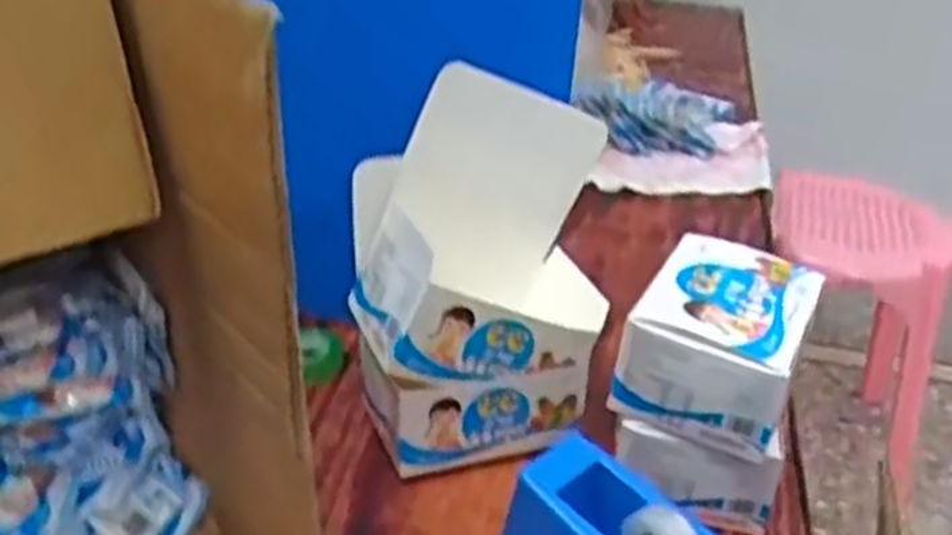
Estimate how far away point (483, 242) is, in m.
0.660
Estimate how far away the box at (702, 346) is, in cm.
69.0
